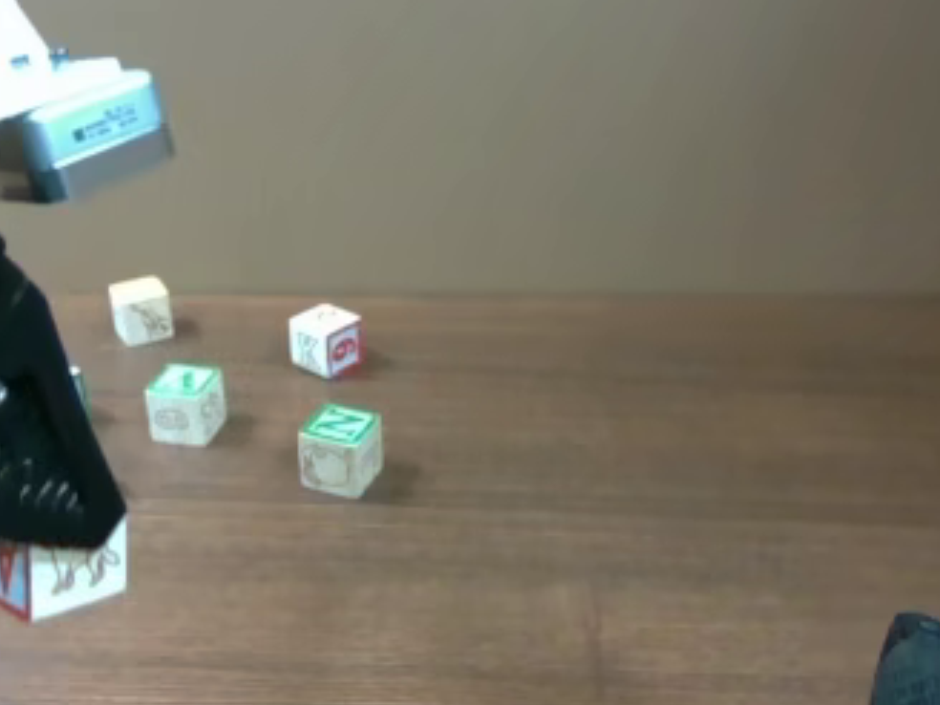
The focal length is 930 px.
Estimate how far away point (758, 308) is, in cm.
61.9
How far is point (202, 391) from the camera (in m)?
0.461
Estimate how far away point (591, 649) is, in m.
0.344
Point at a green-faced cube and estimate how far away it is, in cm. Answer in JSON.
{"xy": [184, 399], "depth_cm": 45.8}
